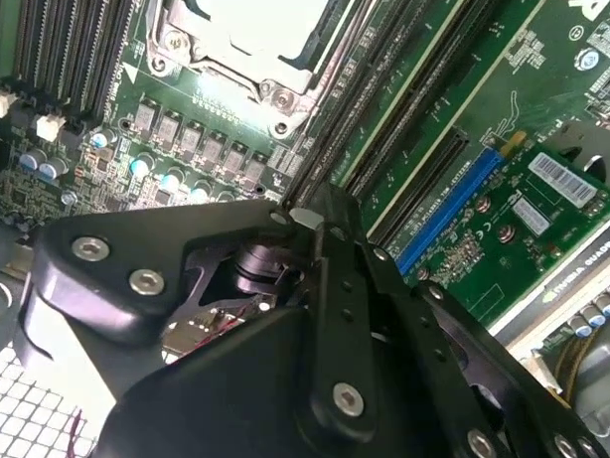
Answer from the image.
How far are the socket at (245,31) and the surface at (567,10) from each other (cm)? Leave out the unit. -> 12.1
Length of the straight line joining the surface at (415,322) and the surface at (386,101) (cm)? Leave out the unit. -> 10.1
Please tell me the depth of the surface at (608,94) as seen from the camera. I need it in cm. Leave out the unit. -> 15.9
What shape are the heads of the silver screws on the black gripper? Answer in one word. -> Round
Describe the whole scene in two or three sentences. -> A black robotic gripper with silver screws reaches over a green computer motherboard. The board holds a processor in its metal frame, long dark slots, many small electronic components and add-in cards on the right. A white grid-like surface shows in the lower left corner.
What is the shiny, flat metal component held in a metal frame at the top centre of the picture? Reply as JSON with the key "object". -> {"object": "computer processor (CPU)"}
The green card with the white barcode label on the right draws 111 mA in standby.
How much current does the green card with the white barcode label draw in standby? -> 111 mA
